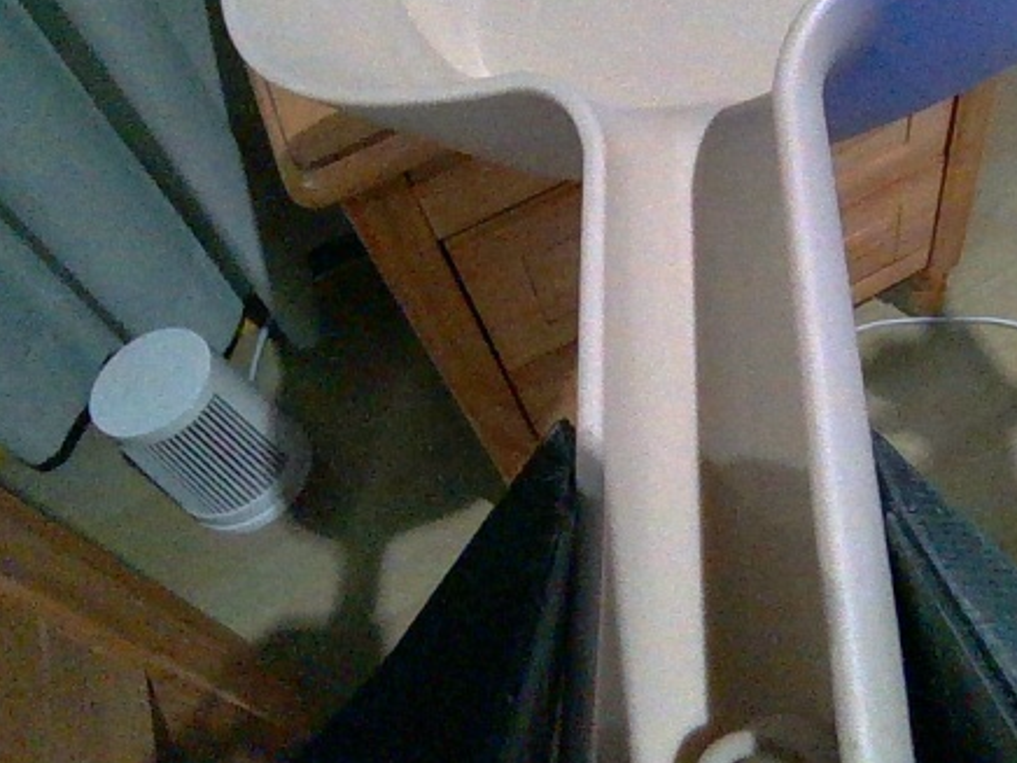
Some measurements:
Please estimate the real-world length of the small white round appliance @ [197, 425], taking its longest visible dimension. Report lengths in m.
About 0.21 m.
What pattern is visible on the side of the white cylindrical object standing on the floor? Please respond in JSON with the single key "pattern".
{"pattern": "parallel dark slots"}
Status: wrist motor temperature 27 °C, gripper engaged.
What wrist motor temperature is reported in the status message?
The reported wrist motor temperature is 27 °C.
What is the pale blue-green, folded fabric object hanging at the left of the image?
A curtain
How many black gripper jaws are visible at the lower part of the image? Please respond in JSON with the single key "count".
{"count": 2}
